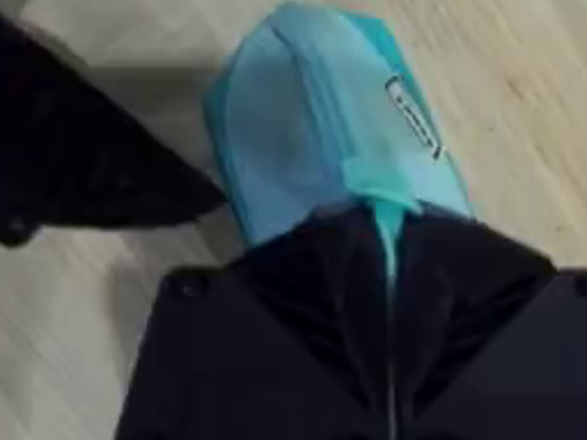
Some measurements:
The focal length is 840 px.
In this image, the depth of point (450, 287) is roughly 17.0 centimeters.
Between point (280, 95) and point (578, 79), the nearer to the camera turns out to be point (280, 95).
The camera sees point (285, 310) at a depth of 16.5 centimeters.
